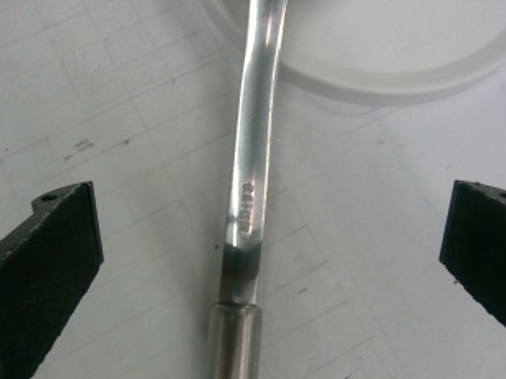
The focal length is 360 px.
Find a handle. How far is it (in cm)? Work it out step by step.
Location: (235, 320)
Edges: (208, 341), (258, 343)
Size in the image = sqrt((258 - 208)^2 + (343 - 341)^2) = 50 px
Physical size ≈ 2.2 cm
Distance = focal length * physical size / size in the image = 360 * 2.2 / 50 = 15.8 cm
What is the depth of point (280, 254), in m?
0.171
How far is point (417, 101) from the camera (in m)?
0.185
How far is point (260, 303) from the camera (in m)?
0.166
